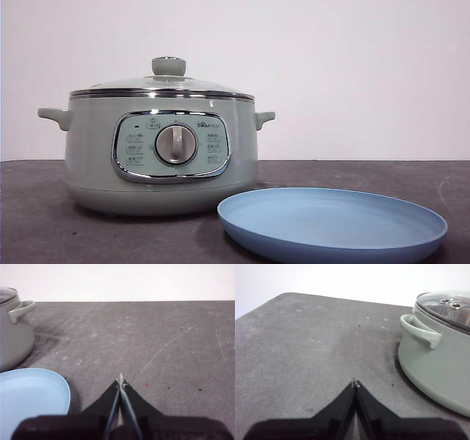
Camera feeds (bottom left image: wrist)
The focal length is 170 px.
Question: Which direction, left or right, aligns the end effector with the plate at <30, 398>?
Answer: Left

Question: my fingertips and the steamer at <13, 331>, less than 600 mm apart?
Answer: Yes

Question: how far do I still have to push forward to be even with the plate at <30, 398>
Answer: 118 mm

